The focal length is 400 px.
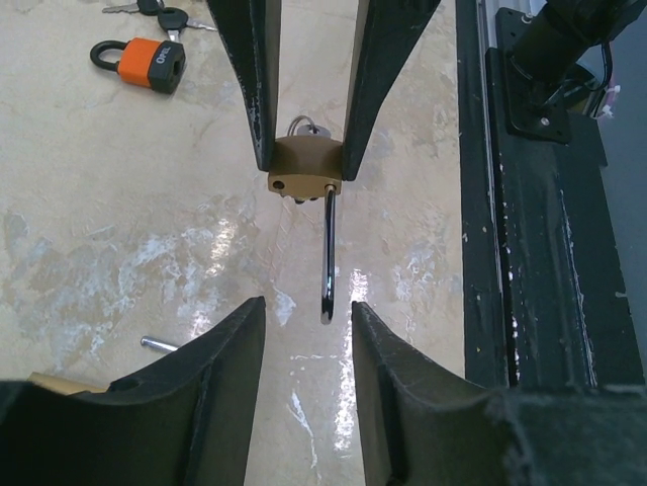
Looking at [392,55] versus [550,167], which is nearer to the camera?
[392,55]

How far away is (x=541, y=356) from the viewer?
302mm

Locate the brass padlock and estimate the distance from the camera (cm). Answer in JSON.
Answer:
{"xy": [303, 169], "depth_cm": 15.7}

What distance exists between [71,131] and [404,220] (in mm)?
273

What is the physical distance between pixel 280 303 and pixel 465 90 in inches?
12.17

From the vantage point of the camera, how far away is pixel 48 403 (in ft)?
0.123

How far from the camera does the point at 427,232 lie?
1.092ft

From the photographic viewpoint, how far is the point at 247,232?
0.976 ft

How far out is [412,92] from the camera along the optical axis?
401 mm

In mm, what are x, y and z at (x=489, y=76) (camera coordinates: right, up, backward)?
(178, 188, -434)

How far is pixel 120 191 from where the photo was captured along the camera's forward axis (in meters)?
0.289

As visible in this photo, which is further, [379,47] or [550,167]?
[550,167]

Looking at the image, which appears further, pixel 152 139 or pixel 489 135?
pixel 489 135

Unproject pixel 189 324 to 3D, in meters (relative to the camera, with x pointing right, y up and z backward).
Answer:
(-0.093, -0.052, -0.261)

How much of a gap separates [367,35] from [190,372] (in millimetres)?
102

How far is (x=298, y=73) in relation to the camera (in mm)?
377

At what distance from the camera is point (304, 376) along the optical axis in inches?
10.38

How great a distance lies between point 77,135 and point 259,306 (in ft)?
0.847
